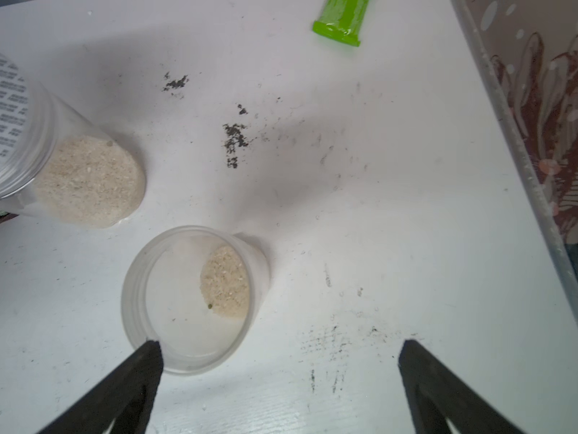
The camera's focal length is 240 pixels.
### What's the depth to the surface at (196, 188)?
It's roughly 246 mm from the lens.

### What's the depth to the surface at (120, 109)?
It's roughly 256 mm from the lens.

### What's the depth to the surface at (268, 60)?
It's roughly 271 mm from the lens.

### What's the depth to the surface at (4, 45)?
It's roughly 262 mm from the lens.

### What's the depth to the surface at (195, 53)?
It's roughly 270 mm from the lens.

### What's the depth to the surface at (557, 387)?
It's roughly 232 mm from the lens.

